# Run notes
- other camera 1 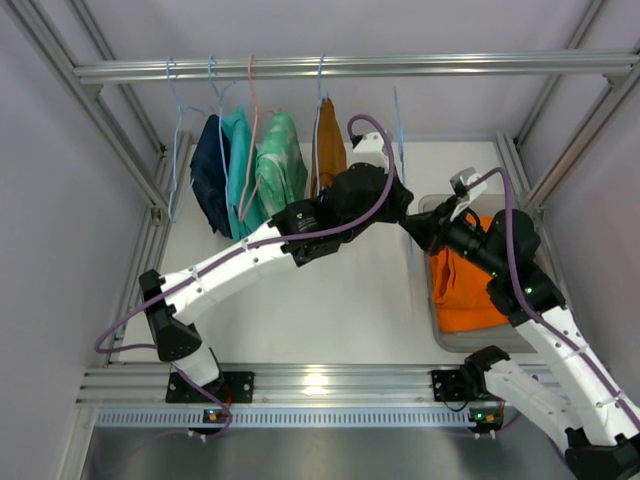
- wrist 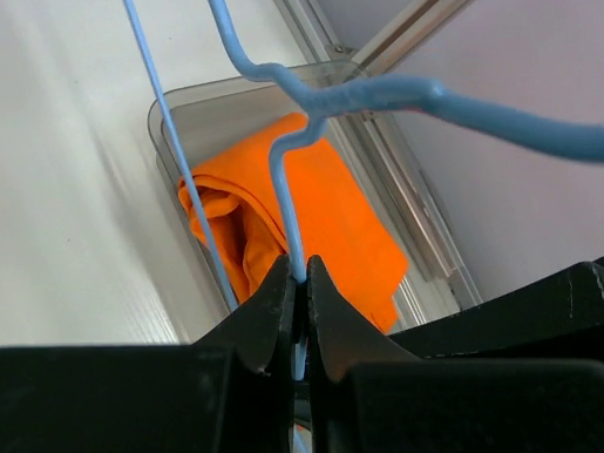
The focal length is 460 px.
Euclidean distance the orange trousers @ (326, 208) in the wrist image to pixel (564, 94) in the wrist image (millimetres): 294
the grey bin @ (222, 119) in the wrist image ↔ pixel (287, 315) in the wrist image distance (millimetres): 457
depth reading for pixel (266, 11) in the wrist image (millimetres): 651
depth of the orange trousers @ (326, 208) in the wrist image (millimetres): 485
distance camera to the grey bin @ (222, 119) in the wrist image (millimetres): 522
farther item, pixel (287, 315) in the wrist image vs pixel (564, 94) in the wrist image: pixel (564, 94) in the wrist image
